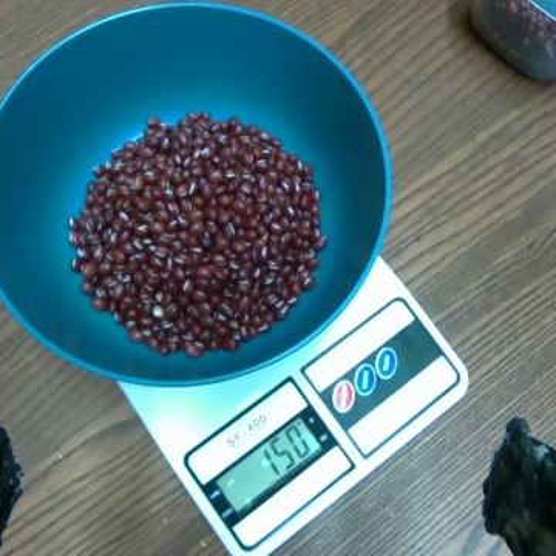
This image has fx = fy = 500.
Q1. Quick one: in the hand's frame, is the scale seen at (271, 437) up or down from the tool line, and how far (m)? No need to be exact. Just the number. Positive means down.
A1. 0.11

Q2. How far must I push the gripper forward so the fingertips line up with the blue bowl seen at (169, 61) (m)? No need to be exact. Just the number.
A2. 0.20

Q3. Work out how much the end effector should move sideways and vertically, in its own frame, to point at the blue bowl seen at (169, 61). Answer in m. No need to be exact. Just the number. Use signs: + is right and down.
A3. [-0.04, -0.06]

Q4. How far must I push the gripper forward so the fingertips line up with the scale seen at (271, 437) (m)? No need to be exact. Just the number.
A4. 0.12

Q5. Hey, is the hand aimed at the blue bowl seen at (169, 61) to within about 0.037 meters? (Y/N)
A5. N

